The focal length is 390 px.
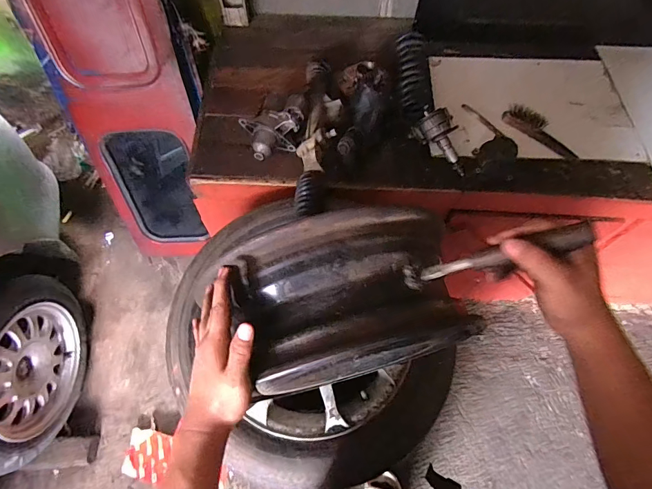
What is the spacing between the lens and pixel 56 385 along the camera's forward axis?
1.278m

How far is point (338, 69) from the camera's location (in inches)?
42.22

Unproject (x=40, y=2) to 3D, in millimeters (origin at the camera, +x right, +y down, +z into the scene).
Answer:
(-659, -558, 893)

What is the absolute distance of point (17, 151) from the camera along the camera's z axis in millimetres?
1186

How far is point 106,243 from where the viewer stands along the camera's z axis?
1581mm

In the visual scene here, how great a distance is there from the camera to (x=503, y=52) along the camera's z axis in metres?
1.146

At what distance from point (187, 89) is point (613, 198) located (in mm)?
1097

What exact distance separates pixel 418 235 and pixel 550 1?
3.254 ft

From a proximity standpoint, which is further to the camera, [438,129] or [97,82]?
[97,82]

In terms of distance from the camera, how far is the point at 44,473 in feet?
4.232

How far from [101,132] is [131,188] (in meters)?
0.207

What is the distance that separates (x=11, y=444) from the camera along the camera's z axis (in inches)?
42.62

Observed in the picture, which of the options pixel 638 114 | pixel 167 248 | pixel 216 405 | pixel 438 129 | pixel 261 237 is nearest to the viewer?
pixel 216 405

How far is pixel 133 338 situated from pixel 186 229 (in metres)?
0.471

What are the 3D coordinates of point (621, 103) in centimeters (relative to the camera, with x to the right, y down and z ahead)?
(78.7, -37.6, 103.2)

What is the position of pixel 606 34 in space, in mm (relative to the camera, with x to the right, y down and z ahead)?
(768, -574, 1059)

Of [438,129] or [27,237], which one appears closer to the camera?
[438,129]

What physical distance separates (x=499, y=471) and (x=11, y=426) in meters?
1.447

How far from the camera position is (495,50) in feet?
3.745

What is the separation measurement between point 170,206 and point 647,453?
138.5 cm

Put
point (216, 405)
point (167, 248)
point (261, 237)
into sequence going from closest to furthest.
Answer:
1. point (216, 405)
2. point (261, 237)
3. point (167, 248)

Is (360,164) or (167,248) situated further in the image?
(167,248)

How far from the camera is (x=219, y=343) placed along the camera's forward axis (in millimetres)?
396
